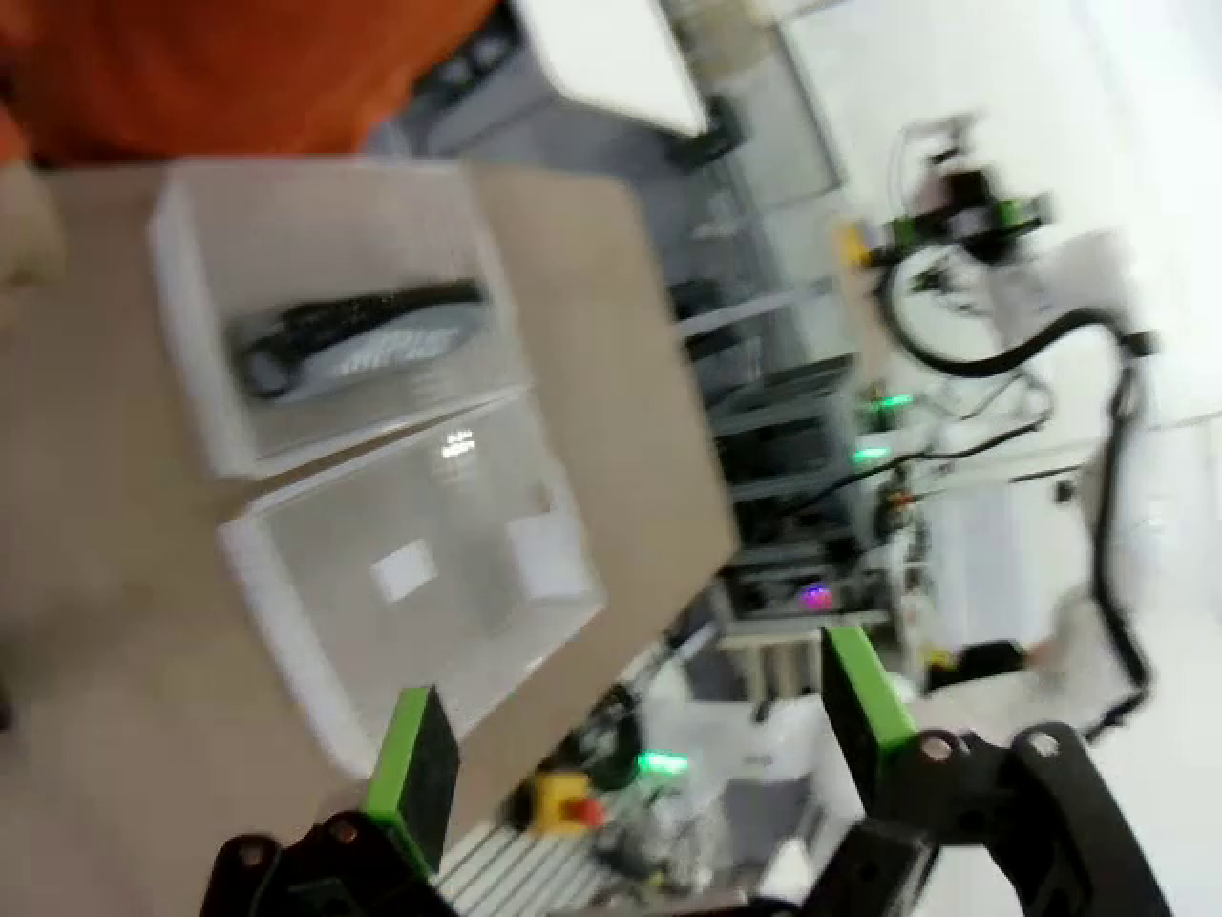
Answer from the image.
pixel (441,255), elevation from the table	1 in
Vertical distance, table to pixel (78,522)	0 in
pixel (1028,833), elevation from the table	18 in
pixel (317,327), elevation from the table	3 in
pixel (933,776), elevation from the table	17 in
